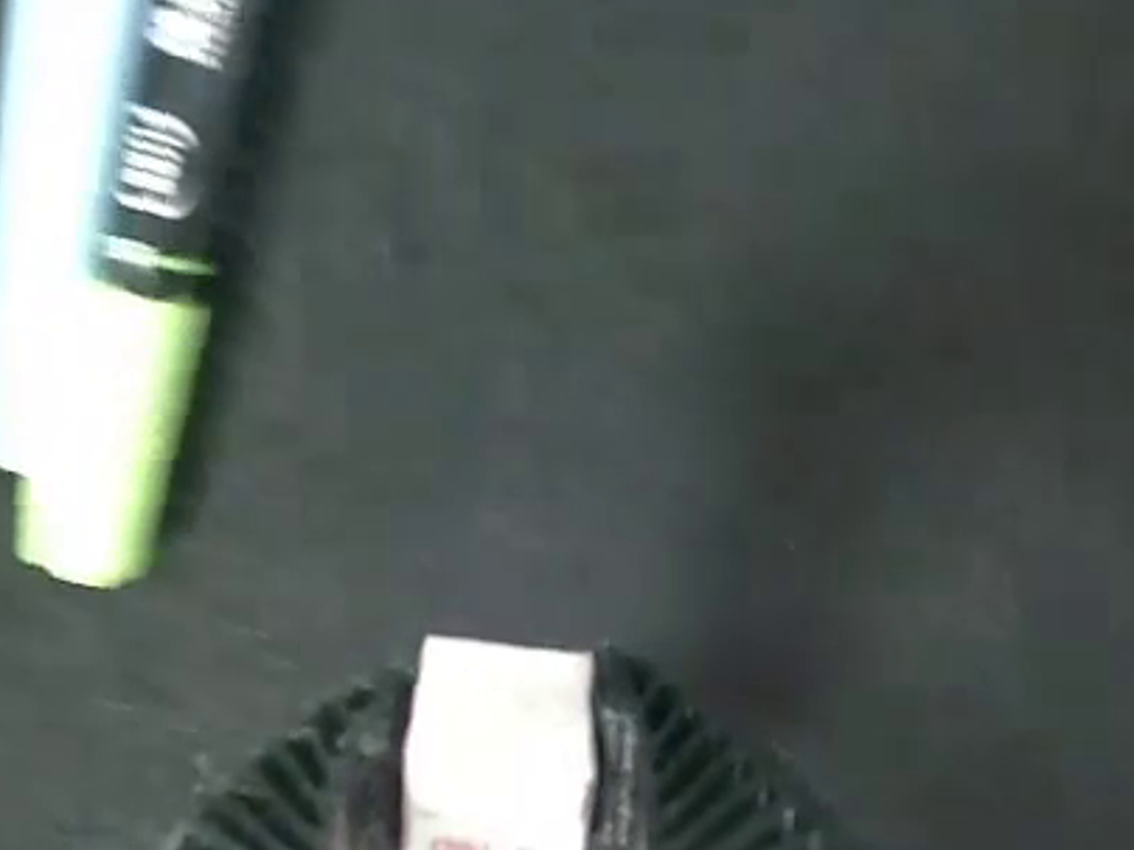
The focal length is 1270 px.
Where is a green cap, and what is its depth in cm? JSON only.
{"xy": [94, 492], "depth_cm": 16.0}
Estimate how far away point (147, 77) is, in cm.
14.3
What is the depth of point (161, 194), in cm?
14.7
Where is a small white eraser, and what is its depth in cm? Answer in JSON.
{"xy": [498, 758], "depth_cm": 12.2}
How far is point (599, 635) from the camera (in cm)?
17.8
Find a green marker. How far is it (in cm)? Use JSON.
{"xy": [124, 360], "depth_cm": 15.2}
